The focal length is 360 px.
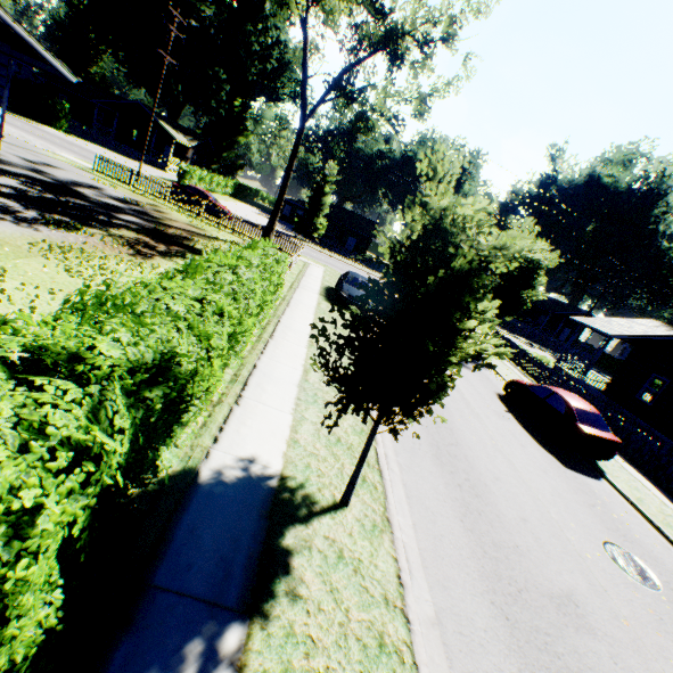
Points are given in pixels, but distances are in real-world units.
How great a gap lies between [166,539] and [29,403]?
7.76 feet

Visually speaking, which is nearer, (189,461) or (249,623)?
(249,623)

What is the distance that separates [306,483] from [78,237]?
11811mm

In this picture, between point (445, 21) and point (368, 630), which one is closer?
point (368, 630)

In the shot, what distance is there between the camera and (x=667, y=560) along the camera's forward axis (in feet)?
28.9

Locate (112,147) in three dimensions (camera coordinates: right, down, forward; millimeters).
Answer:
(-30602, -25772, 50130)

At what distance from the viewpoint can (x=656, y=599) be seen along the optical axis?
713cm

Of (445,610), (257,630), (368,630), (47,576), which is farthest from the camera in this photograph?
(445,610)

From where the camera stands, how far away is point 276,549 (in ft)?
15.0

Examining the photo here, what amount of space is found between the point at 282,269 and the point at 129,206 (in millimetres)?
13979

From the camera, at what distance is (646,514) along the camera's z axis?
10.6 metres

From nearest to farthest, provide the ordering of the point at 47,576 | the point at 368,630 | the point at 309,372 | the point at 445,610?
the point at 47,576
the point at 368,630
the point at 445,610
the point at 309,372

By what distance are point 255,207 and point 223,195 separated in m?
6.10

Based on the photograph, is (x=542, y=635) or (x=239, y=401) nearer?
(x=542, y=635)

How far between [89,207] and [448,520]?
733 inches

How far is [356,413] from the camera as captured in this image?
518 centimetres

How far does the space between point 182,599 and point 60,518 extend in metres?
2.10

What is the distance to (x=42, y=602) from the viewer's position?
2.41 meters

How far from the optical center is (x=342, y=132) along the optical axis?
69639mm

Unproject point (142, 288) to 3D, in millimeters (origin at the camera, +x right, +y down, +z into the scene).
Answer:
(-2575, -633, 4870)

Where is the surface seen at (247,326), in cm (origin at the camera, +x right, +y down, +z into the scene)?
(-197, -22, 813)

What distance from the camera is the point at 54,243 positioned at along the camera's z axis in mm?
10958

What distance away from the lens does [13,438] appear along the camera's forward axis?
2.25 m
